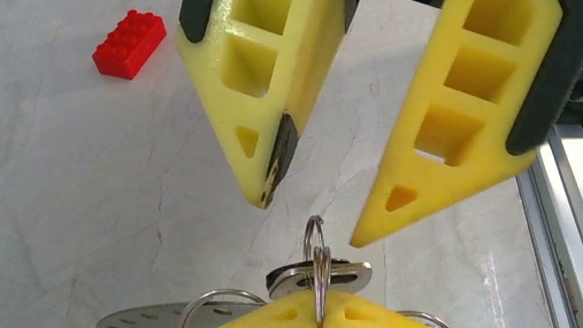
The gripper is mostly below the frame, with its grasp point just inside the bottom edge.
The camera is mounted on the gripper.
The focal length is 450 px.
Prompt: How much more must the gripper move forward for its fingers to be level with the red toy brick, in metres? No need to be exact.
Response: about 0.30 m

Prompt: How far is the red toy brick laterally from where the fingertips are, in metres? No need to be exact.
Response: 0.16 m to the left

